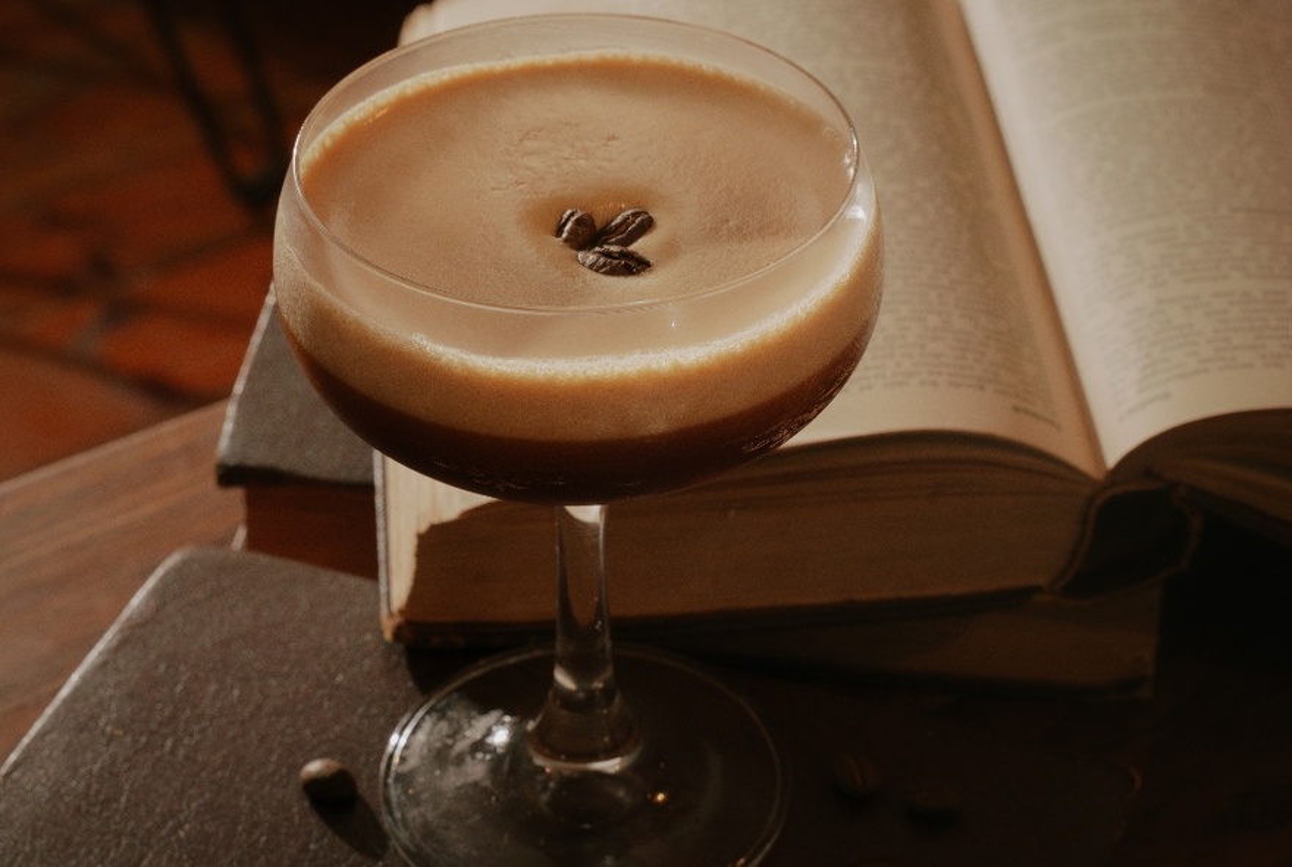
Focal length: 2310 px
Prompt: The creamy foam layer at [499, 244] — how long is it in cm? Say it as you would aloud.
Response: Nine centimetres

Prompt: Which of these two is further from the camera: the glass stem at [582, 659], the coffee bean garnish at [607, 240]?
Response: The glass stem

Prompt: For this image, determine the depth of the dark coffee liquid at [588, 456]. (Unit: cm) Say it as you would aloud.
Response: Thirty-six centimetres

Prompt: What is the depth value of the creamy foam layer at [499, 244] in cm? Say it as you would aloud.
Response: Thirty-six centimetres

